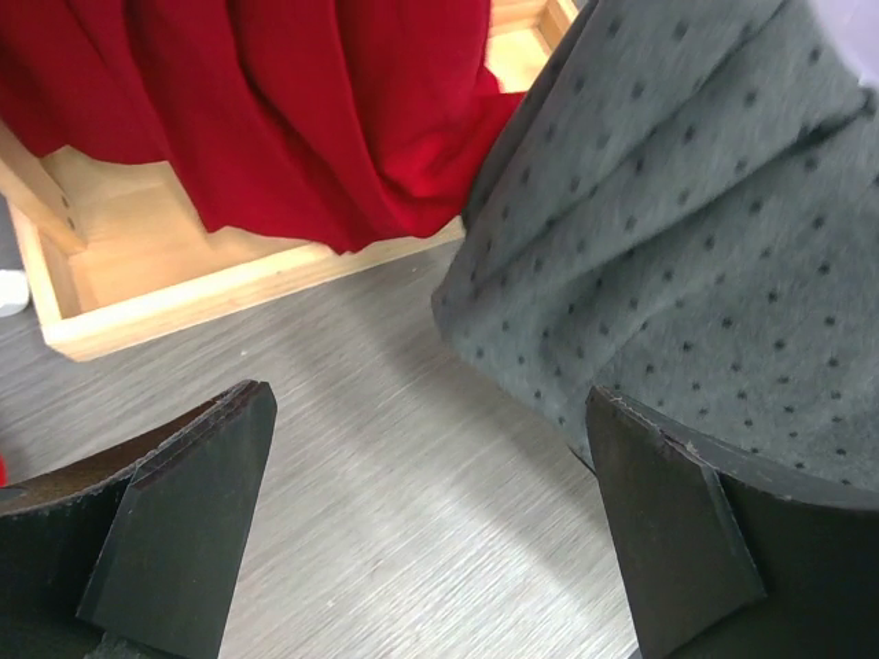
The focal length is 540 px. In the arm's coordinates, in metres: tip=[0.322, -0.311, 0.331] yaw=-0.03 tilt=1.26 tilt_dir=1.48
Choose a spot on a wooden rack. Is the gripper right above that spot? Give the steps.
Wooden rack: at (127, 271)
Going straight down, the gripper lands at: (369, 497)
Error right in the image ≈ -0.213 m
Error up in the image ≈ 0.181 m
Image right, in the arm's axes = (cos(yaw), sin(yaw)) = (cos(-0.03), sin(-0.03)) = (1.000, -0.030)
Image up, in the arm's axes = (-sin(yaw), cos(yaw)) = (0.030, 1.000)
Move = error right × image right + error up × image up = -0.213 × (1.000, -0.030) + 0.181 × (0.030, 1.000) = (-0.208, 0.187) m
Target = tip + move = (0.322, -0.311) + (-0.208, 0.187) = (0.114, -0.124) m
Length of the move = √((-0.208)² + 0.187²) = 0.280 m
Lined up (within 0.02 m)? 0.280 ≥ 0.02, so no
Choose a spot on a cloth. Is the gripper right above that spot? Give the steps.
Cloth: at (673, 213)
Going straight down, the gripper lands at: (369, 497)
Error right in the image ≈ 0.105 m
Error up in the image ≈ 0.087 m
Image right, in the arm's axes = (cos(yaw), sin(yaw)) = (cos(-0.03), sin(-0.03)) = (1.000, -0.030)
Image up, in the arm's axes = (-sin(yaw), cos(yaw)) = (0.030, 1.000)
Move = error right × image right + error up × image up = 0.105 × (1.000, -0.030) + 0.087 × (0.030, 1.000) = (0.108, 0.084) m
Target = tip + move = (0.322, -0.311) + (0.108, 0.084) = (0.430, -0.227) m
Length of the move = √(0.108² + 0.084²) = 0.137 m
Lined up (within 0.02 m)? 0.137 ≥ 0.02, so no
